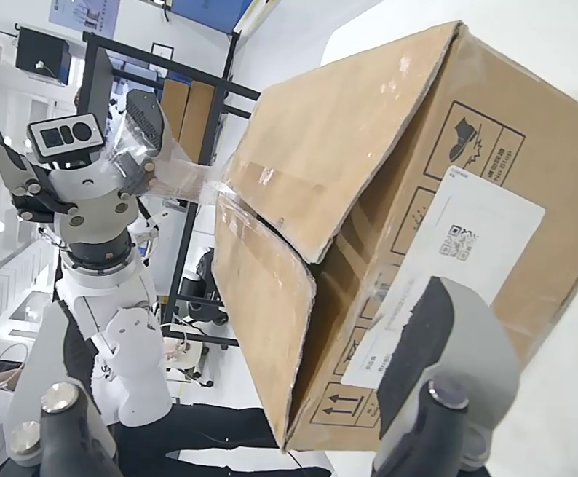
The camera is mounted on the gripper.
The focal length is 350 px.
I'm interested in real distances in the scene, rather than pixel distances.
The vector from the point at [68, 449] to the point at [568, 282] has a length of 28.3 cm.
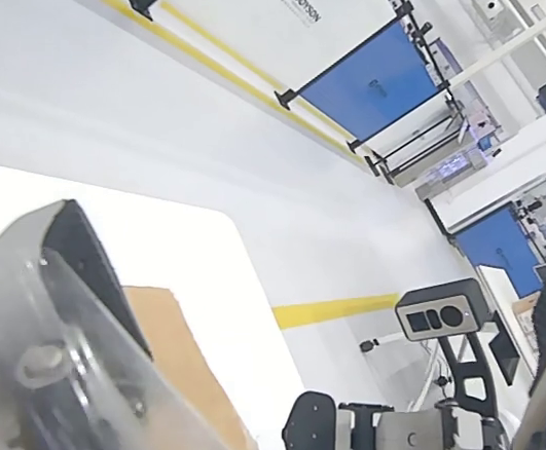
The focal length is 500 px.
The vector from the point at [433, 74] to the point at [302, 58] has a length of 122.5 cm.
